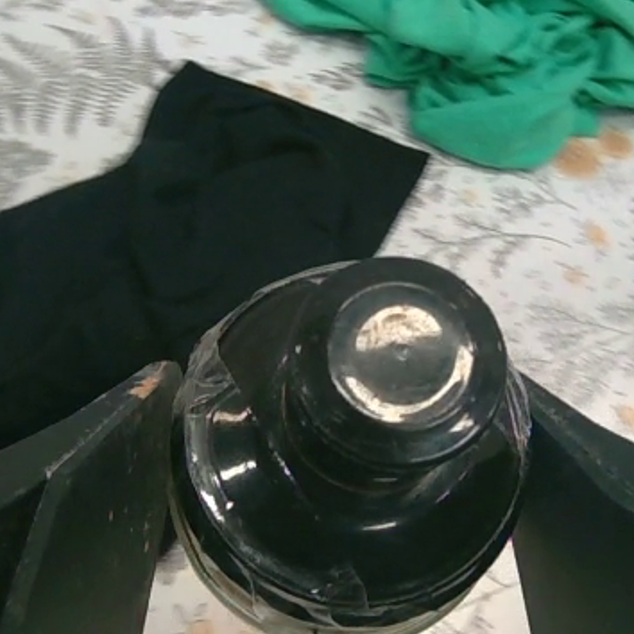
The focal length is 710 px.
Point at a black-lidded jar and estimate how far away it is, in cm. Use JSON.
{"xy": [350, 445], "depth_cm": 10.0}
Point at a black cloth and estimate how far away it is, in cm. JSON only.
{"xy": [222, 176], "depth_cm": 39.1}
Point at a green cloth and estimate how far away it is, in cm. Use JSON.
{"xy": [525, 6], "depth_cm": 49.8}
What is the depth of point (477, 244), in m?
0.468
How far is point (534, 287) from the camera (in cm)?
46.1
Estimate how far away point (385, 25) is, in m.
0.490
